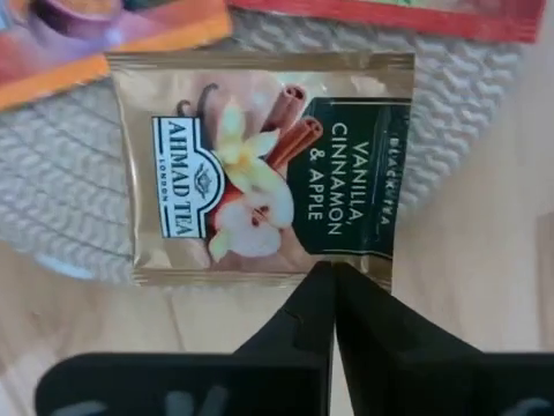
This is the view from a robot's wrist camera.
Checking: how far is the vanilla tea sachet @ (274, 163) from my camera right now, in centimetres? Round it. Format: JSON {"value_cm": 10}
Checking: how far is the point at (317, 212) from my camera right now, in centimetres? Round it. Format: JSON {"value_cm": 10}
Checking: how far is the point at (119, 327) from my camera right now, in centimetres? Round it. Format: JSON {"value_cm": 14}
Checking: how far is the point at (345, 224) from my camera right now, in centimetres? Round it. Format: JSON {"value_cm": 10}
